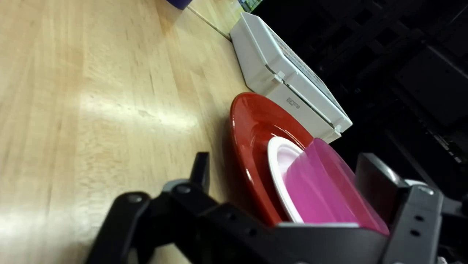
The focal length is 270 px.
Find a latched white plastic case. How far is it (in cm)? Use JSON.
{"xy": [292, 77], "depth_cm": 38.3}
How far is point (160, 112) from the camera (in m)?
0.192
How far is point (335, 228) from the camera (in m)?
0.093
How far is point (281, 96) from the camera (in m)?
0.402
